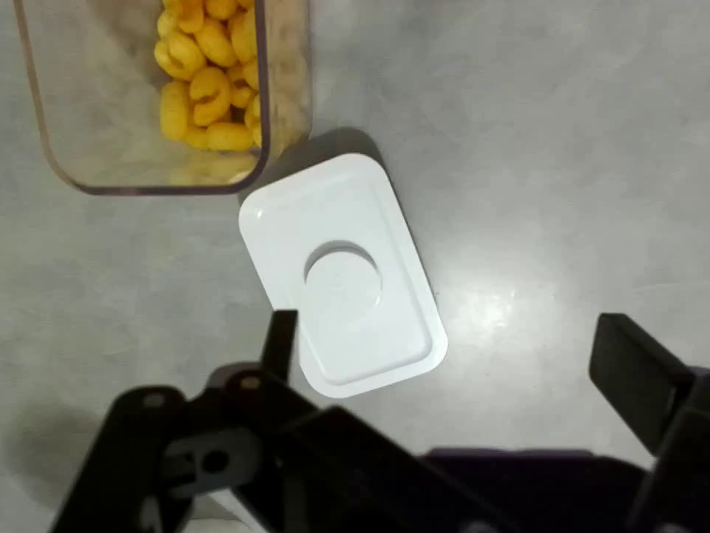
Question: Taking 200 mm as the threshold, is the point at (288, 175) beyond it from the camera?
Answer: Yes.

Question: depth from camera for the round button at (342, 284)
Answer: Roughly 384 mm from the viewpoint.

Question: Less than 800 mm between the lens and the point at (140, 223)?
Answer: Yes.

Question: Could you estimate how far the point at (582, 53) is from the camera?
Answer: That's 346 mm.

